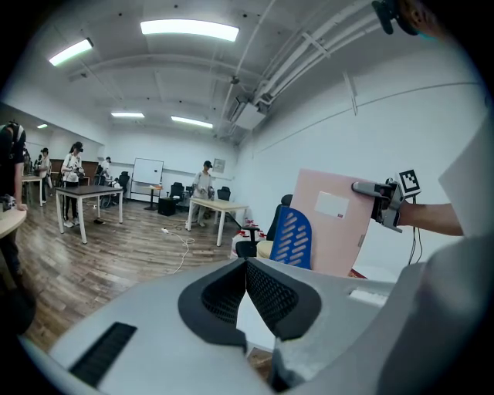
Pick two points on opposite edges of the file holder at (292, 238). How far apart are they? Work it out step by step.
Physical size ≈ 11.5 cm
Edge pixels: (275, 232), (311, 241)
Apparent size = √((311 - 275)² + (241 - 232)²) = 37 px
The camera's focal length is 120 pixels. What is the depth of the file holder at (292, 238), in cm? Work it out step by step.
Distance = focal length · physical size / apparent size = 120 · 11.5 / 37 = 37.3 cm
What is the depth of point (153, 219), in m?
2.60
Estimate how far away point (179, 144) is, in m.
4.00
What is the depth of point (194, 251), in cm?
175.0
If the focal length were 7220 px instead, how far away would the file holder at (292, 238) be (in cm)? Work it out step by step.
Distance = focal length · physical size / apparent size = 7220 · 11.5 / 37 = 2244.1 cm
